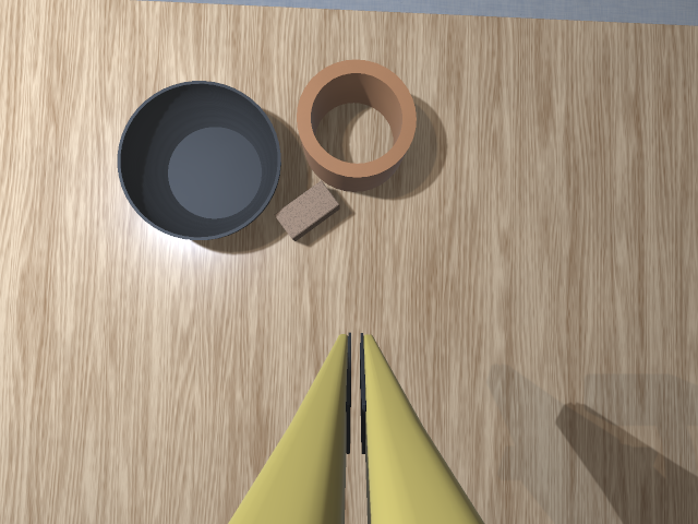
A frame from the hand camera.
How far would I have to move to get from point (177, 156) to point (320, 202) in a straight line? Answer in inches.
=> 5.7
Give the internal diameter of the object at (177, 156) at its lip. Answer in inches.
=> 5.2
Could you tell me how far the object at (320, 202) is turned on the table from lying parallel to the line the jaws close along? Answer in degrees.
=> 37
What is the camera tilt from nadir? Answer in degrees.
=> 3
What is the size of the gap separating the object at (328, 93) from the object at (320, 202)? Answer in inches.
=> 0.2
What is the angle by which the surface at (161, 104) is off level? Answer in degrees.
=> 72
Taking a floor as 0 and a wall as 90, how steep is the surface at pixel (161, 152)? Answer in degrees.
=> 45
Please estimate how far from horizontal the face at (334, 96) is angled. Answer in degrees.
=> 90
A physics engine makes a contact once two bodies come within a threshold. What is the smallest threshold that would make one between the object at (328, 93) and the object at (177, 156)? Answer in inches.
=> 0.7
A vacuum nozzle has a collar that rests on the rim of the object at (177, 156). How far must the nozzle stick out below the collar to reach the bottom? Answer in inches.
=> 1.4
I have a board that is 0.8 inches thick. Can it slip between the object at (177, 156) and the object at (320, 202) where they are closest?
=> no
